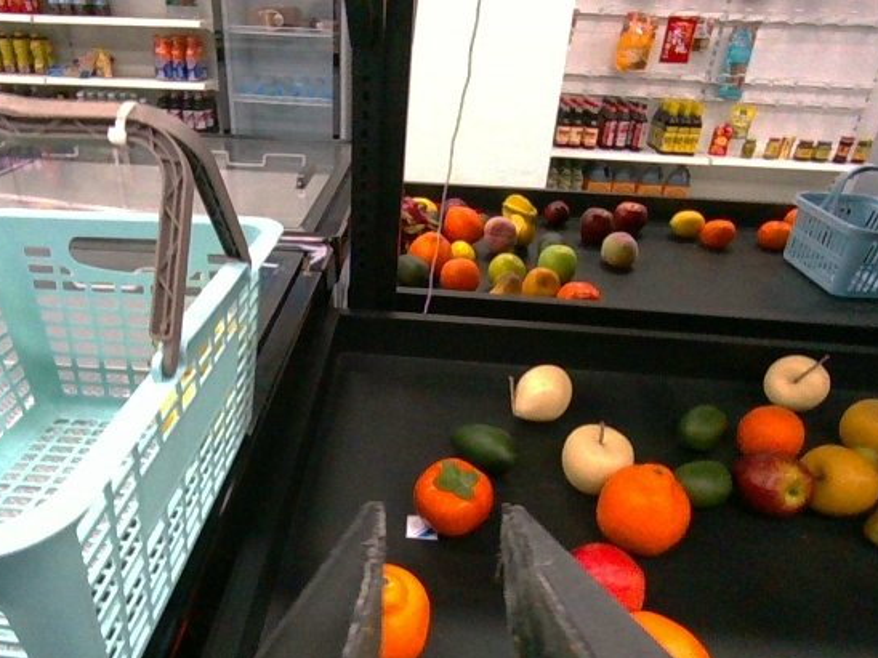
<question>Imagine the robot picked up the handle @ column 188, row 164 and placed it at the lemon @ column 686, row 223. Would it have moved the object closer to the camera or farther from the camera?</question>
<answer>farther</answer>
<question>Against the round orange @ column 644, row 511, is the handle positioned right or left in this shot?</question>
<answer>left</answer>
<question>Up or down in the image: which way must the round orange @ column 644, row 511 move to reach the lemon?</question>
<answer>up</answer>
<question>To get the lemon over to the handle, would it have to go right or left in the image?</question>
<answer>left</answer>
